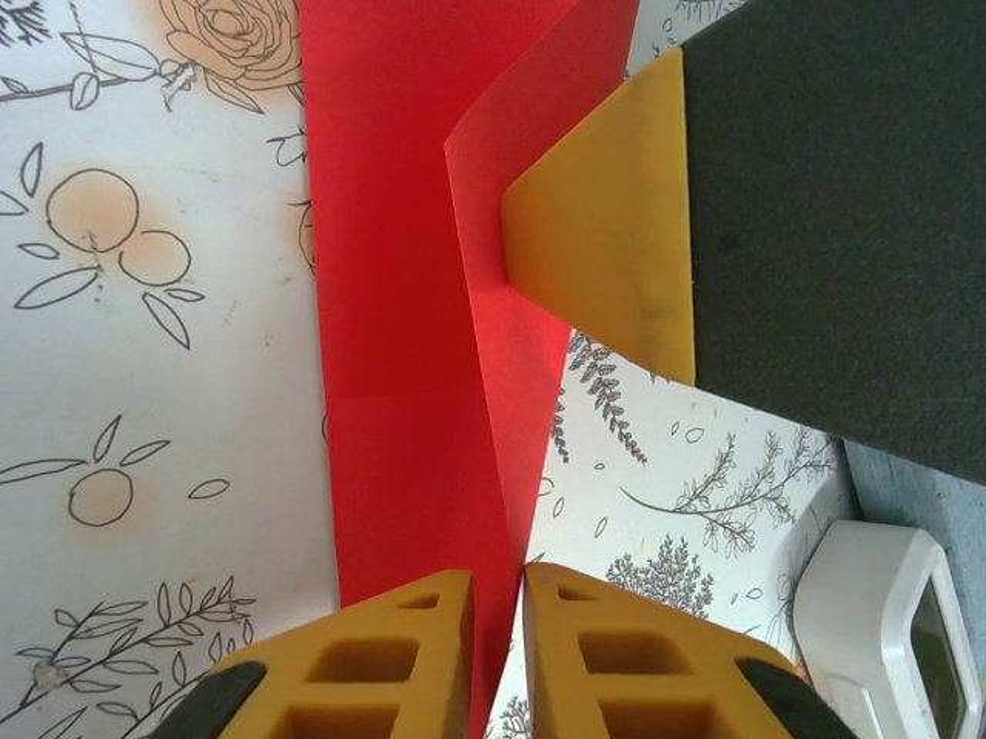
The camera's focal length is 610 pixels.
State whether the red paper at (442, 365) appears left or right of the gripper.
left
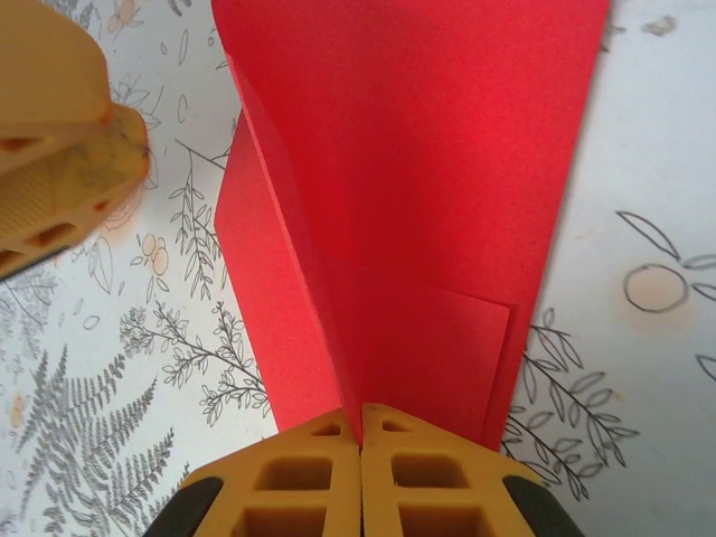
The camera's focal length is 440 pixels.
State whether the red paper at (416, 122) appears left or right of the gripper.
right
